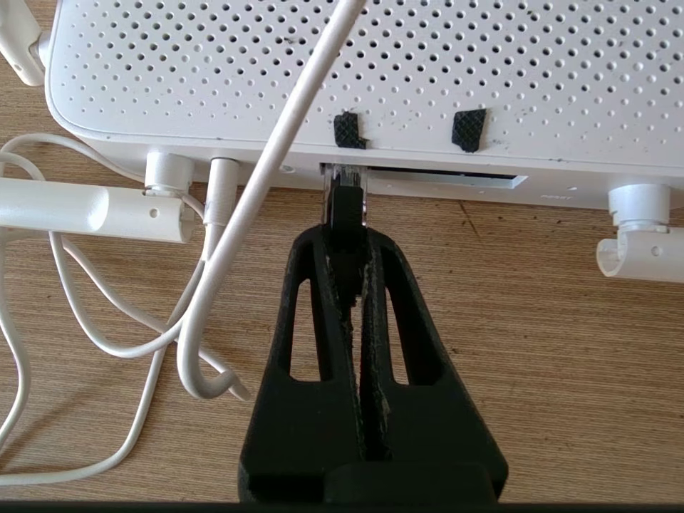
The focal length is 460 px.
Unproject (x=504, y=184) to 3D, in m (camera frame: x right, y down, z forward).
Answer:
(0.050, -0.022, 0.149)

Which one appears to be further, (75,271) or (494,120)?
(75,271)

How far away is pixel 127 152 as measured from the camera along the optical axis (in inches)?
5.66

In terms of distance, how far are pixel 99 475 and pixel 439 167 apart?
0.158 metres

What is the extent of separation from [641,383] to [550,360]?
0.090ft

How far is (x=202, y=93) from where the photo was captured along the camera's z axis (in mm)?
136

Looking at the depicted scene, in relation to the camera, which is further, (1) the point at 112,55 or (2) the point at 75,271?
(2) the point at 75,271

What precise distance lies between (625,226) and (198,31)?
0.460 ft

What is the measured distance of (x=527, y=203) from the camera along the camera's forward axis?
16.4 centimetres

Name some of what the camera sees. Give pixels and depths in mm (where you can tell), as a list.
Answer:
- ethernet cable [346, 210]
- router [418, 70]: 137 mm

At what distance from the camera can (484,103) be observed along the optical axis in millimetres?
136

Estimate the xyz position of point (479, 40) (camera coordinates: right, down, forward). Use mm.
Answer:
(39, -62, 137)

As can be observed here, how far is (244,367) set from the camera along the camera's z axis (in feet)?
0.539

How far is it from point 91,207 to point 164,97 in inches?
1.65

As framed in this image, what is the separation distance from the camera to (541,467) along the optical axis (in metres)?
0.150

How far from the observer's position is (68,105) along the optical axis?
13.5 cm

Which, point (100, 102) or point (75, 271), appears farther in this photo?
point (75, 271)

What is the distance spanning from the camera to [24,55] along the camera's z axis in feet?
0.482
